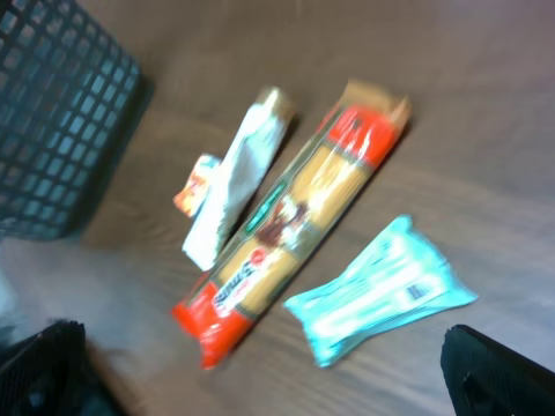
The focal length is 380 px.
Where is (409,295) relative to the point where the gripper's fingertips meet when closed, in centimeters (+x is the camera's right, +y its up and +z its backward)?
(10.4, -3.2, -19.3)

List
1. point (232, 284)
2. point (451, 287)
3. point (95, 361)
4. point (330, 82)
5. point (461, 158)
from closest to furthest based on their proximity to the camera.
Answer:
1. point (451, 287)
2. point (461, 158)
3. point (232, 284)
4. point (330, 82)
5. point (95, 361)

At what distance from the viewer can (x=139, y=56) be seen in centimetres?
75.8

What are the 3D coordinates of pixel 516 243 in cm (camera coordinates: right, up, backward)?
(17.8, -2.6, -28.5)

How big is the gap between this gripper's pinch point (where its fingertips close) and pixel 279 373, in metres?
0.276

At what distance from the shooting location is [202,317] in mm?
368

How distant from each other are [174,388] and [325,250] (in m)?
0.226

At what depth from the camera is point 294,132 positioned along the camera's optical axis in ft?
1.463

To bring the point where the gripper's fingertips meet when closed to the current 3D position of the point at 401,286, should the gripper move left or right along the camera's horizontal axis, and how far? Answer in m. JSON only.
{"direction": "right", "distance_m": 0.100}

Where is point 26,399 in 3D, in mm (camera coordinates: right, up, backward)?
(-50, -38, -72)

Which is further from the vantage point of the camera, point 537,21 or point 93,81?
point 93,81

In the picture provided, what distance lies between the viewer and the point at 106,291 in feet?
1.737

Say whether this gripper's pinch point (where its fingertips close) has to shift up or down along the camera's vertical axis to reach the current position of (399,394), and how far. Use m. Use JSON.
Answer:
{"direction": "down", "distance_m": 0.107}

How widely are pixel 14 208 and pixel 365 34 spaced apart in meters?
0.538

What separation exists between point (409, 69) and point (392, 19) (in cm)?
8.2

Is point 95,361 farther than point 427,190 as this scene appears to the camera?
Yes

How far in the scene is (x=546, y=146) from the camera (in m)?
0.299

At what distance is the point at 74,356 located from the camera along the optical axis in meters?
0.090

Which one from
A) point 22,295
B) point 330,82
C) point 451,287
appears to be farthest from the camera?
point 22,295

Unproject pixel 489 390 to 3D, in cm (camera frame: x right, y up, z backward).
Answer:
(4.4, -3.7, -7.8)

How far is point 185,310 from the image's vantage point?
0.387 meters

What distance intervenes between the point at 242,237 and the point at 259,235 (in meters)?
0.022

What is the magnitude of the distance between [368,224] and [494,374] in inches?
11.04

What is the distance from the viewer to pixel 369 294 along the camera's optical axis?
302 mm

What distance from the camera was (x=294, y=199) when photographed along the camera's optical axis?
366 mm

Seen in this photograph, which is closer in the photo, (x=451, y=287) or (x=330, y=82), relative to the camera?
(x=451, y=287)

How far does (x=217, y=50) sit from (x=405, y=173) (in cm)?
40.0
